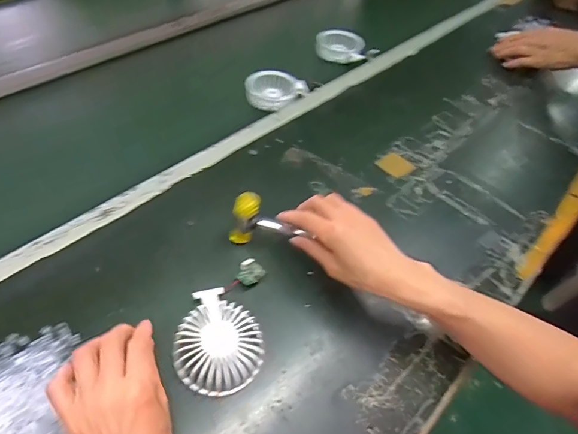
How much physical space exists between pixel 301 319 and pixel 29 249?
0.33 meters

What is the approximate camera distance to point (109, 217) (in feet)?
1.50

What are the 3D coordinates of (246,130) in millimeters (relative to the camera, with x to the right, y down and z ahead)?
(-70, -140, 605)

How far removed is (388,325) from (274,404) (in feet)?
0.50

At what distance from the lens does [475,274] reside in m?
0.50

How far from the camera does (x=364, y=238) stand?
1.274 ft

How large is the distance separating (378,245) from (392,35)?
95.1cm

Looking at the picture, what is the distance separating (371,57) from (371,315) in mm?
600

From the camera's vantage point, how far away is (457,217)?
0.54 m

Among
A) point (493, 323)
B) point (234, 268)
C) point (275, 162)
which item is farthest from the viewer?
point (275, 162)

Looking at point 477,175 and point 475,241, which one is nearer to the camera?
point 475,241

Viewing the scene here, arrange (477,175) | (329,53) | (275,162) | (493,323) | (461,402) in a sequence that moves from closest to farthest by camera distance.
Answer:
(493,323) < (275,162) < (477,175) < (329,53) < (461,402)

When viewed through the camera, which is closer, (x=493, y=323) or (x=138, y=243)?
(x=493, y=323)

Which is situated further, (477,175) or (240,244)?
(477,175)

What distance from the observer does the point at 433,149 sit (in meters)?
0.63

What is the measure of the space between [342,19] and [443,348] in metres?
1.12

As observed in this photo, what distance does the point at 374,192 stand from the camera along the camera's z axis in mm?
541

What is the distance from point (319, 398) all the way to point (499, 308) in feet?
0.64

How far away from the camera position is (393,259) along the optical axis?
0.38m

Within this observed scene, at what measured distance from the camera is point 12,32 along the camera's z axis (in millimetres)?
1120

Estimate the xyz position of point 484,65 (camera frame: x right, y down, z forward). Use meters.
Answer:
(0.447, -0.349, 0.910)

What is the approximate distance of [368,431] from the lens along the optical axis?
36.2 cm

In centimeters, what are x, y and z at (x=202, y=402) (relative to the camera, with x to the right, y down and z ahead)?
(-8.2, 17.4, 34.7)
